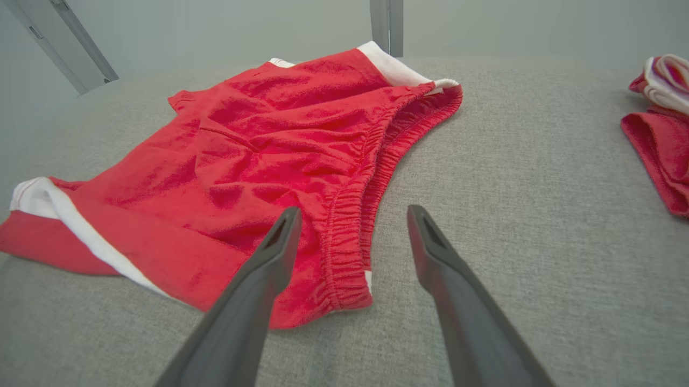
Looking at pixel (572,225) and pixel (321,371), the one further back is pixel (572,225).
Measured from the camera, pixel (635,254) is 5in away.
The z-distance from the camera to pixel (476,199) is 6in.
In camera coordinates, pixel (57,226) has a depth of 7in.
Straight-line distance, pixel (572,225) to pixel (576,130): 4in.
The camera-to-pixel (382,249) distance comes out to 6in.
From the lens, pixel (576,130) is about 8in away.
